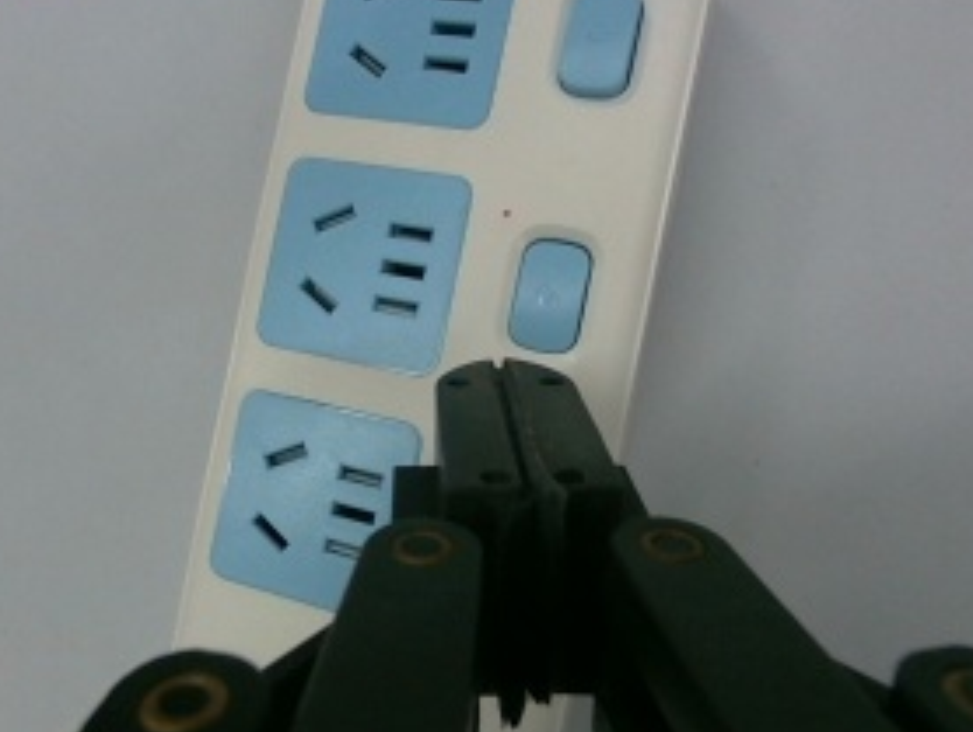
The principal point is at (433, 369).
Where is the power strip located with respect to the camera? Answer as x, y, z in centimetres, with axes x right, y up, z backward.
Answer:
0.6, 2.6, -12.7
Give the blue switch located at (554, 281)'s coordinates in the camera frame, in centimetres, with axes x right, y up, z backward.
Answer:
2.0, 1.4, -12.3
